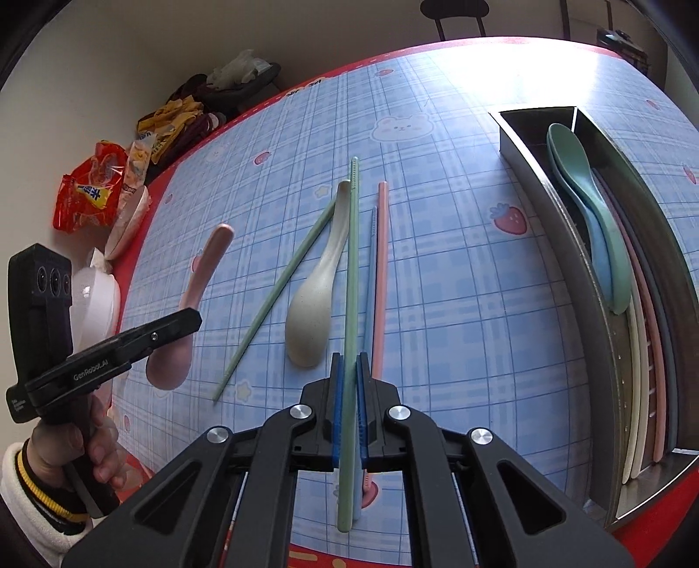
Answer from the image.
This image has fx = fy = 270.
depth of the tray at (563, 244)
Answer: 11.7 cm
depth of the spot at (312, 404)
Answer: 8.6 cm
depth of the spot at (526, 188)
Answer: 15.6 cm
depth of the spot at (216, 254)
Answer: 17.4 cm
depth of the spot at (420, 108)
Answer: 23.8 cm
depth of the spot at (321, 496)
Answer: 14.1 cm
